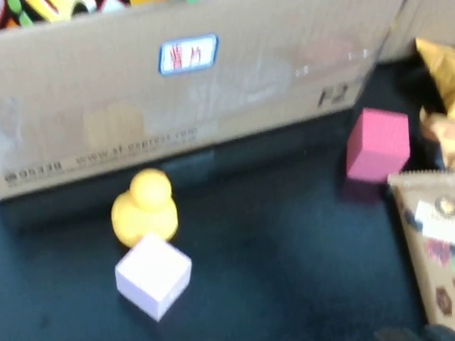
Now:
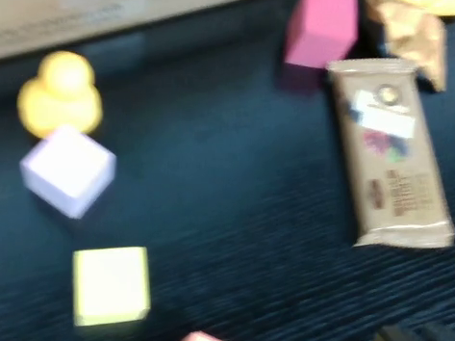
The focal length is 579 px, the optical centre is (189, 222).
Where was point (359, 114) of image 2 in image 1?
[421, 224]
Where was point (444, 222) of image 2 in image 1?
out of view
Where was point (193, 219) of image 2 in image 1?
[267, 321]
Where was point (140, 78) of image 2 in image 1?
[215, 191]
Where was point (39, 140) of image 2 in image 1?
[130, 247]
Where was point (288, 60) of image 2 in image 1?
[349, 174]
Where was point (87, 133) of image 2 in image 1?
[168, 241]
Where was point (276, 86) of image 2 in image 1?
[339, 197]
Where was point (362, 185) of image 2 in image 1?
[429, 292]
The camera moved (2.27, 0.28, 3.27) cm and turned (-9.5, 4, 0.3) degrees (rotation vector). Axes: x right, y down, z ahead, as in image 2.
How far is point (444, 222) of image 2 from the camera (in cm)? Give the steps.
Match in image 1: out of view, so can't triangulate
Estimated depth ~ 37.7 cm
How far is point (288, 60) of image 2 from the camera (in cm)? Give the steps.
Match in image 1: (349, 174)
Lens distortion: small
With the camera's turn undone = (349, 174) rotated by (9.5, -4, -0.3) degrees = (309, 76)
Shift in x = 309 - 288 = 21 px
Pixels from centre = 309 - 189 = 120 px
Depth = (focal length * move right - pixels from centre * move ahead) / shift = (579 * 2.27 - 120 * 3.27) / 21 = (1314.33 - 392.4) / 21 = 921.93 / 21 = 43.9 cm
